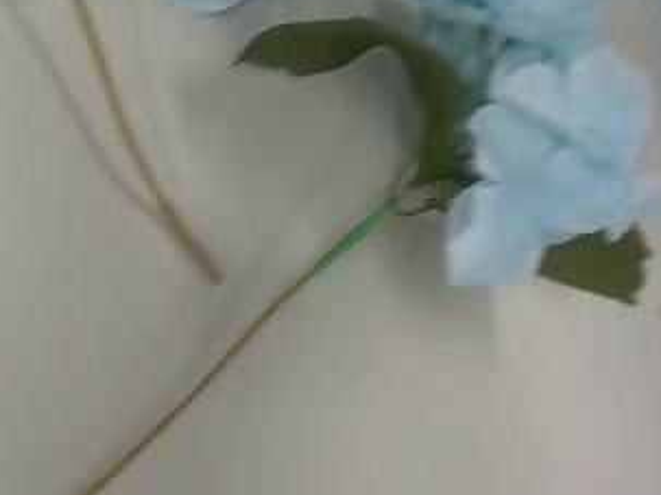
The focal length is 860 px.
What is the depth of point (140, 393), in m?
0.32
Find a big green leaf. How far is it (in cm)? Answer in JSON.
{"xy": [622, 271], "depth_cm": 38.1}
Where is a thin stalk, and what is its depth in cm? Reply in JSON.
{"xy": [378, 216], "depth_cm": 37.1}
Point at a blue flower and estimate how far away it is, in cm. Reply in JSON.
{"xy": [542, 153], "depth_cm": 28.6}
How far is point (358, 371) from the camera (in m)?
0.38
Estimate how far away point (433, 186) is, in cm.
37.4
